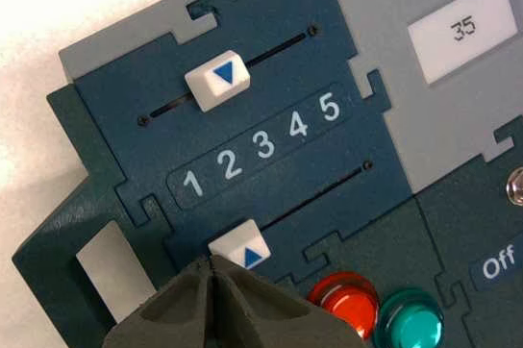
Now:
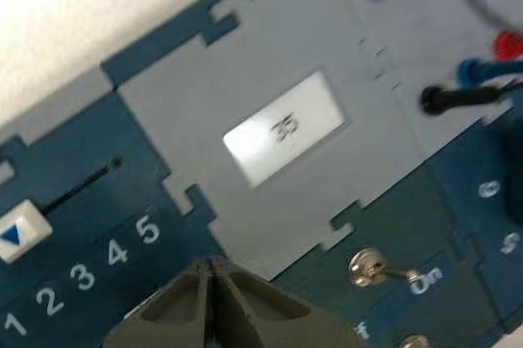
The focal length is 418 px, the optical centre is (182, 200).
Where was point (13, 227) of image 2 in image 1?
[228, 64]
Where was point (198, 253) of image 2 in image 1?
[368, 141]
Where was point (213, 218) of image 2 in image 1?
[389, 108]
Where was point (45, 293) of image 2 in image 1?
[226, 155]
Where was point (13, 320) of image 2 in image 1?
[192, 178]
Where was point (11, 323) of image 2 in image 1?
[189, 181]
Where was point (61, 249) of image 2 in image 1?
[248, 111]
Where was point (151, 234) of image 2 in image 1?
[332, 112]
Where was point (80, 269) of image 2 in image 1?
[262, 136]
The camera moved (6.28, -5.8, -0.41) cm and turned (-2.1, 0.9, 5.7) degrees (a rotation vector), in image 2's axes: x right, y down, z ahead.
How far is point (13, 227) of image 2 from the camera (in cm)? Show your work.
In image 1: (228, 64)
Lens distortion: small
With the camera's turn undone = (228, 64) rotated by (2.1, -0.9, -5.7) degrees = (207, 43)
Shift in x = 207 - 13 = 194 px
Pixels from centre = 207 - 182 = 25 px
Depth = (focal length * move right - pixels from centre * move ahead) / shift = (418 * 6.28 - 25 * (-0.41)) / 194 = (2625.04 - (-10.25)) / 194 = 2635.29 / 194 = 13.6 cm
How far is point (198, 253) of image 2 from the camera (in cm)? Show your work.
In image 1: (368, 141)
Lens distortion: small
With the camera's turn undone = (368, 141) rotated by (2.1, -0.9, -5.7) degrees = (354, 108)
Shift in x = 354 - 198 = 156 px
Pixels from centre = 354 - 182 = 172 px
Depth = (focal length * move right - pixels from centre * move ahead) / shift = (418 * 6.28 - 172 * (-0.41)) / 156 = (2625.04 - (-70.52)) / 156 = 2695.56 / 156 = 17.3 cm
